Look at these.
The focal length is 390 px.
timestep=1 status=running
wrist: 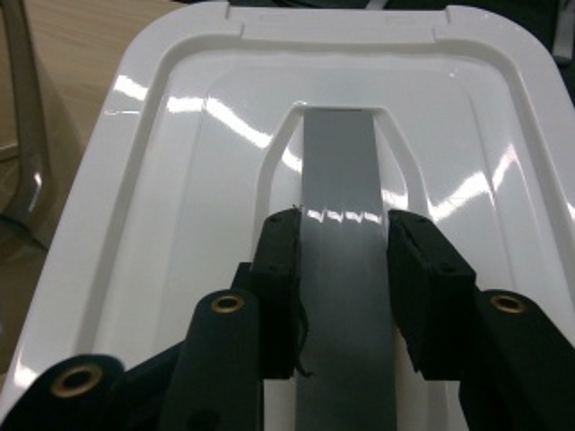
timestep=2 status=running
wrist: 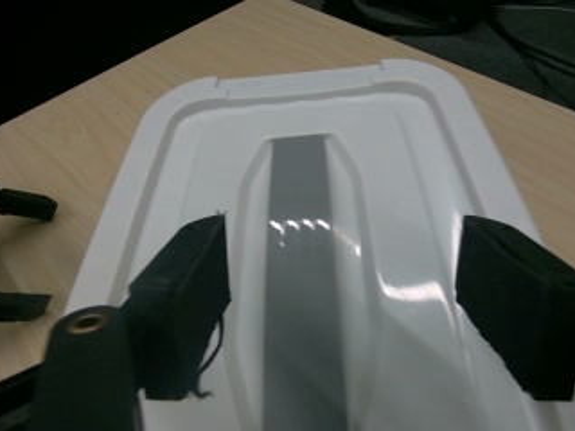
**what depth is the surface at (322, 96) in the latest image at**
34.9 cm, roughly.

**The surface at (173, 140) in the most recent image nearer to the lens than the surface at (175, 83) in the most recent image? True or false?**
True.

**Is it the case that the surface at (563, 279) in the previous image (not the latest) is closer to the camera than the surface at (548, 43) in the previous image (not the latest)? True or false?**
True.

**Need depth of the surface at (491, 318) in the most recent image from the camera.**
8.4 cm, roughly.

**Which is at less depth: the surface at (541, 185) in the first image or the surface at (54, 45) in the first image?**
It looks like the surface at (541, 185) in the first image is nearer.

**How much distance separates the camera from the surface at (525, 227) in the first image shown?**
Roughly 15.5 cm.

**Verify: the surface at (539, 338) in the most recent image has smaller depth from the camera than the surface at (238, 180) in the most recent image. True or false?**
True.

